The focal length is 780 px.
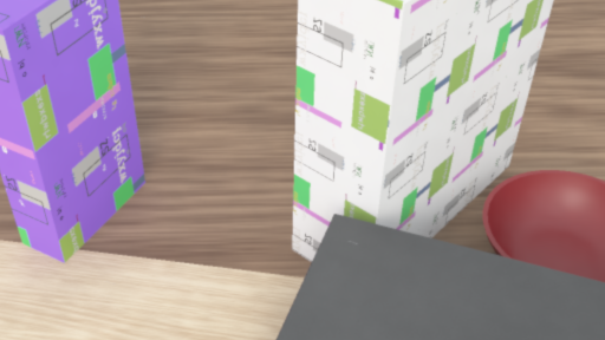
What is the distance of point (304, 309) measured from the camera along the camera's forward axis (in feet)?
1.237

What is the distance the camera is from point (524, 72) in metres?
0.511

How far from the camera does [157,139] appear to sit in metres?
0.594

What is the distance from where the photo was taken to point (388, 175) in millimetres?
421

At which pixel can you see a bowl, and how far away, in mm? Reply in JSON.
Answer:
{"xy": [574, 227], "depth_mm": 526}

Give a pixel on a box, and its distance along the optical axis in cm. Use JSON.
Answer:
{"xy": [420, 59], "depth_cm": 38.7}

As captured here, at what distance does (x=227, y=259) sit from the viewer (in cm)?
50.3

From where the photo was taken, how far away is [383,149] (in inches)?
15.94

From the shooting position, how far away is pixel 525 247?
51.2 centimetres

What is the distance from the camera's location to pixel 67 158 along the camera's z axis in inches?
18.24
